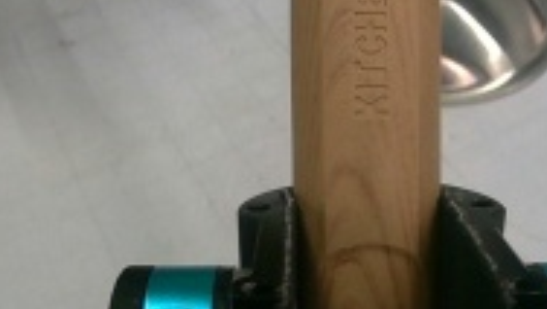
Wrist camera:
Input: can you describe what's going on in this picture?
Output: a black gripper with a teal part is around a wooden handle with engraved lettering, above a pale grey surface with a shiny metal object at the upper right.
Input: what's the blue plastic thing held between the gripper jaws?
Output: the thing between the jaws isn't blue plastic, it's light brown wood with letters pressed into it.
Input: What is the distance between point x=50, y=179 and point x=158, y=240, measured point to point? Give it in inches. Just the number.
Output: 2.6
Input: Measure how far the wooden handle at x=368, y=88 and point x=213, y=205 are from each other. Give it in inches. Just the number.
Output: 7.4
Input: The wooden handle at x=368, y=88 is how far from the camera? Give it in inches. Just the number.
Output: 3.9
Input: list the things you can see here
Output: a wooden handle, black gripper jaws, teal cylindrical parts, a shiny rounded metal object and a light grey surface.
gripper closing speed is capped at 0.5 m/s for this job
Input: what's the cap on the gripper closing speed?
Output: it's capped at 0.5 m/s.
